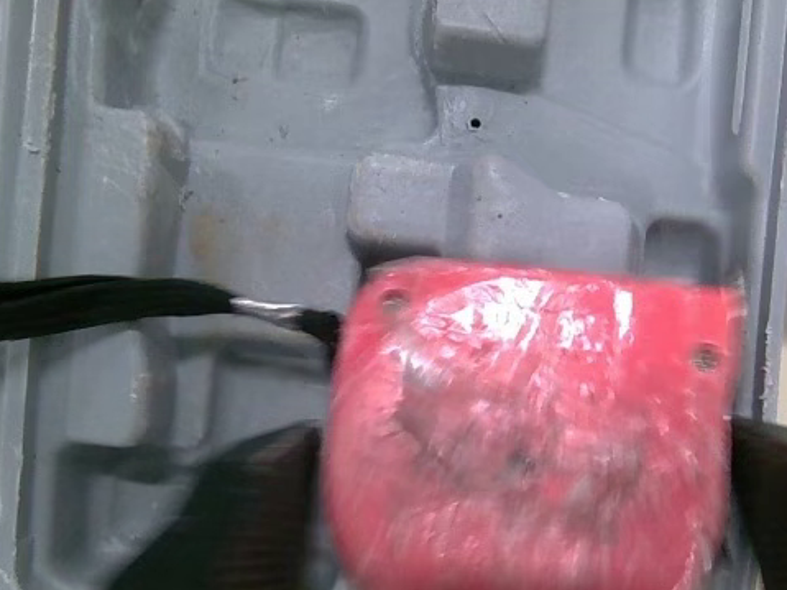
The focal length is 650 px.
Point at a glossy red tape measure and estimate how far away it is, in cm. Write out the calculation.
Position in the image: (524, 469)
Endpoints: (325, 450), (726, 489)
Size in pixels = √((726 - 325)² + (489 - 450)²) = 403 px
Actual size ≈ 5.5 cm
Depth = focal length · actual size / size in pixels = 650 · 5.5 / 403 = 8.9 cm
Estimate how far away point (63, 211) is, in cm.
9.7
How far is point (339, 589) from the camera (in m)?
0.100
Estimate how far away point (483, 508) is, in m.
0.084
